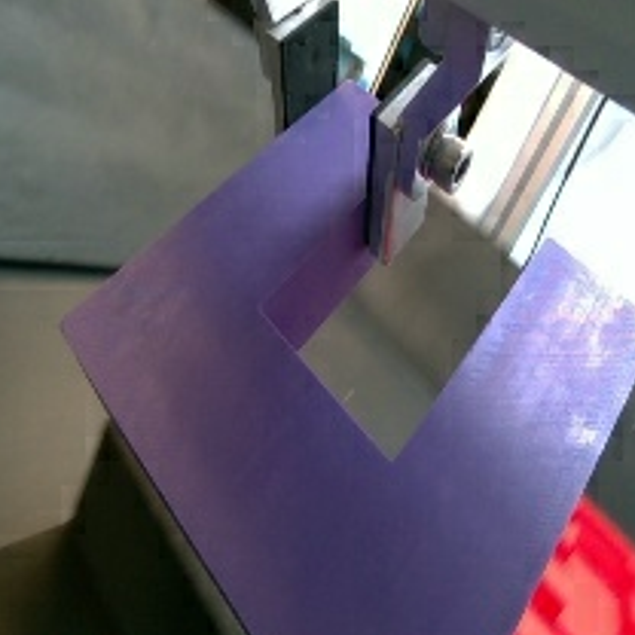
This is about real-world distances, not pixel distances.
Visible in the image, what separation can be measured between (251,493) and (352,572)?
0.095 feet

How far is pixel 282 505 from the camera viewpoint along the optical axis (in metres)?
0.122

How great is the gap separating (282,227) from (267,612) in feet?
0.294

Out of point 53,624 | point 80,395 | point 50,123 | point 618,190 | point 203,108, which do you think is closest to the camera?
point 53,624

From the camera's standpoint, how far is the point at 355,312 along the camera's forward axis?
0.582m

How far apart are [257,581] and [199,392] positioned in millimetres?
42

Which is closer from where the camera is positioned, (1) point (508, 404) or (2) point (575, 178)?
(1) point (508, 404)

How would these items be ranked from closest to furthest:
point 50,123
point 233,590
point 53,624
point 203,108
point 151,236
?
point 233,590
point 53,624
point 50,123
point 151,236
point 203,108

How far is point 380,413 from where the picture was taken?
1.431ft

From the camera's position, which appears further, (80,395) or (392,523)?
(80,395)

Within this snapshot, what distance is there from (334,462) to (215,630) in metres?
0.059

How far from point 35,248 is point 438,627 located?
0.283m

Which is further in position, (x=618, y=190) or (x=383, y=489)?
(x=618, y=190)

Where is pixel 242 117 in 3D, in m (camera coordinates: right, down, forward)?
(-0.077, -0.154, 0.483)

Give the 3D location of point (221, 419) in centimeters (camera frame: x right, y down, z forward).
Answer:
(-2.6, 2.1, 13.2)

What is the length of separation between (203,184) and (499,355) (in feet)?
1.097

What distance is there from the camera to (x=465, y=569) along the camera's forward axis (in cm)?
11.7

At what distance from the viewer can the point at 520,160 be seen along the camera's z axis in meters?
0.564

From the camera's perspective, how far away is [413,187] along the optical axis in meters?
0.161

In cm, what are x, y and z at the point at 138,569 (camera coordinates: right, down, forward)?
(-6.1, 6.5, 16.6)

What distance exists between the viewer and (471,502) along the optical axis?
123 mm

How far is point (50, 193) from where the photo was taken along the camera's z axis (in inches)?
11.86

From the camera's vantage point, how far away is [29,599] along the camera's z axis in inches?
6.49
